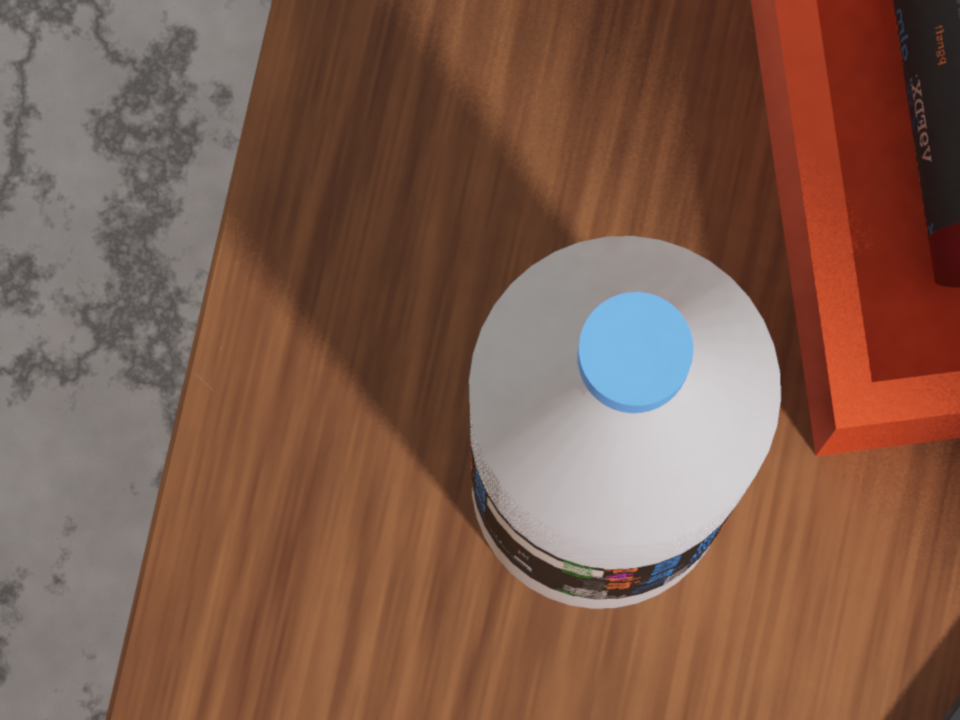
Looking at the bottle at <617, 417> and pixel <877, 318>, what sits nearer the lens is the bottle at <617, 417>.
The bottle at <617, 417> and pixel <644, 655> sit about 29 cm from each other.
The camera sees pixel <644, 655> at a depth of 127 cm.
